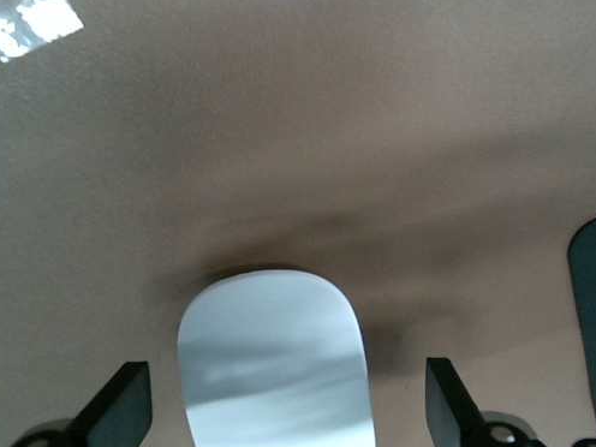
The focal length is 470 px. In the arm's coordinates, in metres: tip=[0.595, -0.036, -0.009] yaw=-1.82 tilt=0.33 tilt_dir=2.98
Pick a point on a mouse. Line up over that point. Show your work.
Mouse: at (272, 356)
Where the gripper would land: (290, 368)
Gap right in the image ≈ -0.005 m
Gap up in the image ≈ 0.020 m
Image right, in the arm's axes = (cos(yaw), sin(yaw)) = (cos(-1.82), sin(-1.82)) = (-0.247, -0.969)
Image up, in the arm's axes = (-sin(yaw), cos(yaw)) = (0.969, -0.247)
Move = gap right × image right + gap up × image up = -0.005 × (-0.247, -0.969) + 0.020 × (0.969, -0.247) = (0.021, 0.000) m
Target = tip + move = (0.595, -0.036) + (0.021, 0.000) = (0.616, -0.036) m
Length of the move = √(0.021² + 0.000²) = 0.021 m
Lined up before the move (within 0.02 m)? 0.021 ≥ 0.02, so no
